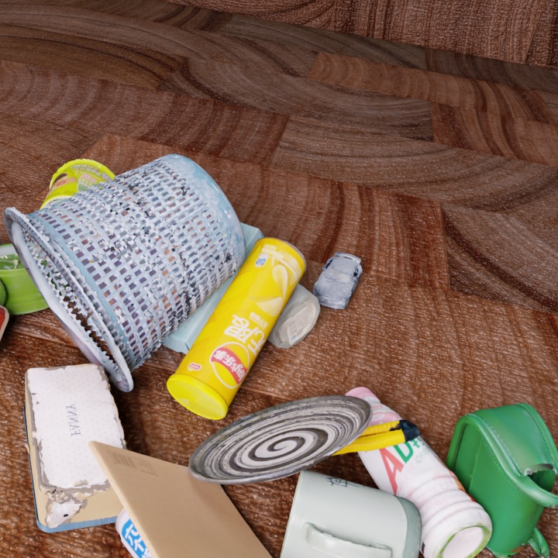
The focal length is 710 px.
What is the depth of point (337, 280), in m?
1.000
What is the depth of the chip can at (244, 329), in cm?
79.5
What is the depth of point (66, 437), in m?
0.657
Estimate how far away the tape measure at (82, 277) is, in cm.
91.9
